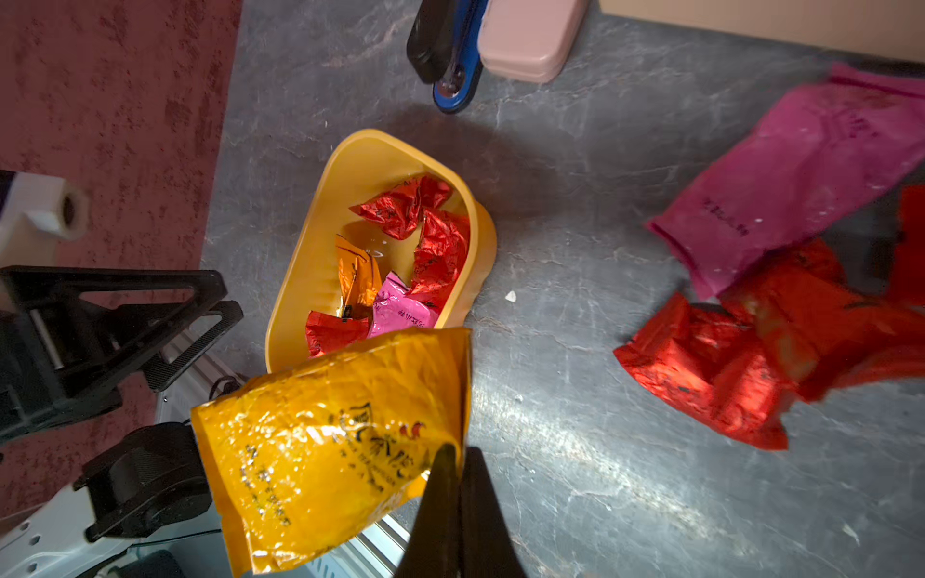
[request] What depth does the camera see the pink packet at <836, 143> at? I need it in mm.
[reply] 153
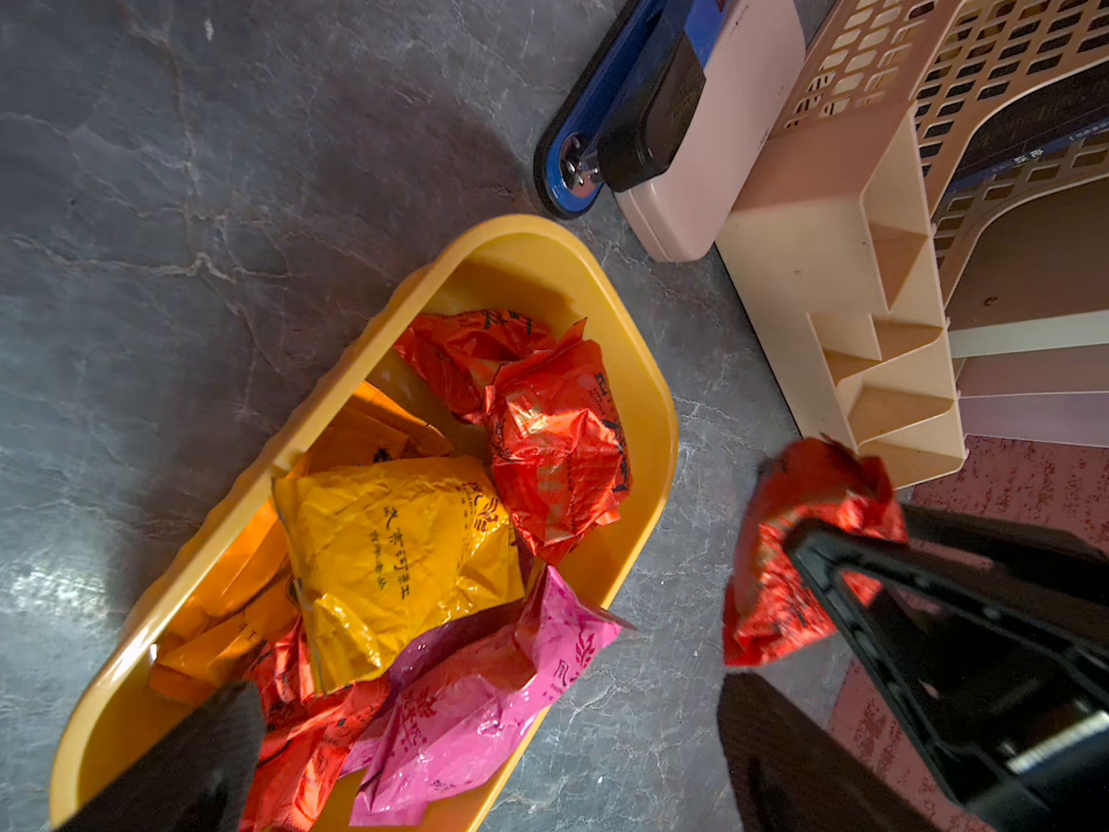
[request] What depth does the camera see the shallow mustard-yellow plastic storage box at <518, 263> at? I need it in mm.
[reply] 204
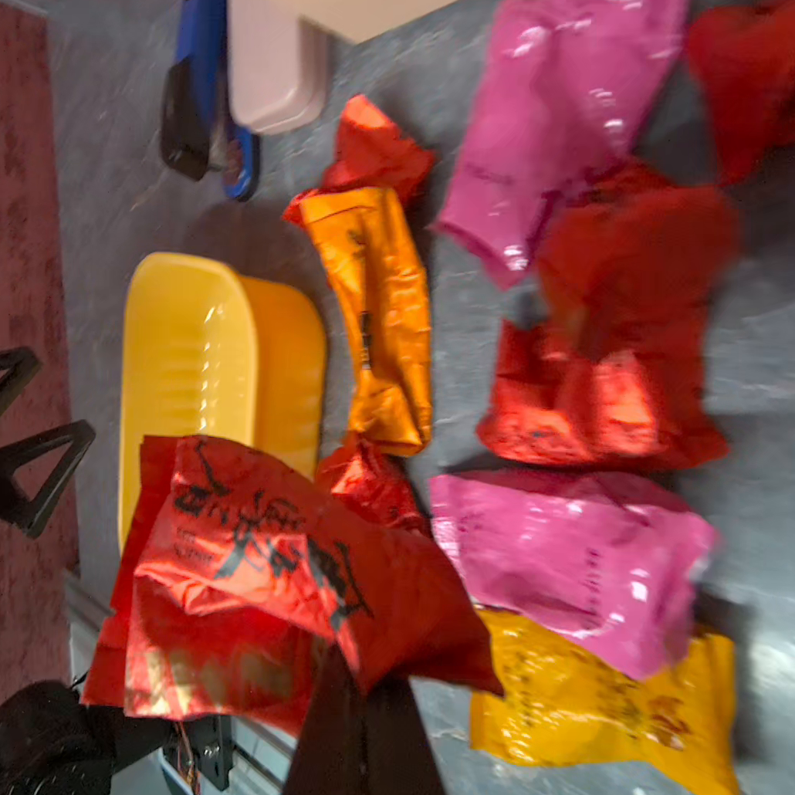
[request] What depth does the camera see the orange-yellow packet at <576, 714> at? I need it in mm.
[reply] 194
